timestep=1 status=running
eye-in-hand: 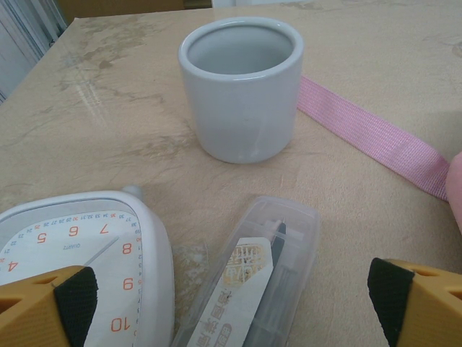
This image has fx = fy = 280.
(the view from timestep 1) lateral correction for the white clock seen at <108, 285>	Left
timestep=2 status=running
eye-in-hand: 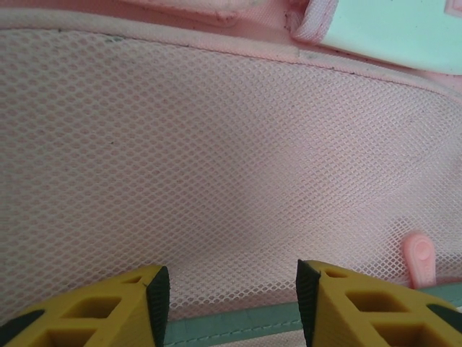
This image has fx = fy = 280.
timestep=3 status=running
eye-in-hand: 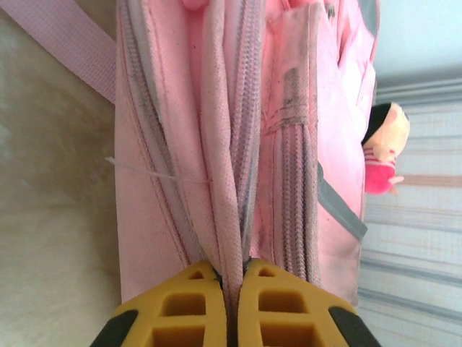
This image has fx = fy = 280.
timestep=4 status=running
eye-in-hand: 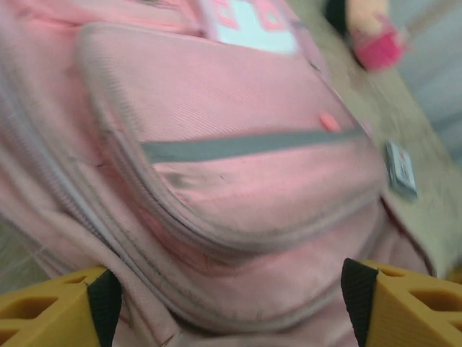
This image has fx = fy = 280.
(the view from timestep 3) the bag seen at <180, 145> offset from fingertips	1 centimeter to the left / 4 centimeters up / 1 centimeter forward
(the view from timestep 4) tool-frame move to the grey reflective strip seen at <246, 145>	1 centimeter to the right / 2 centimeters up / 7 centimeters forward
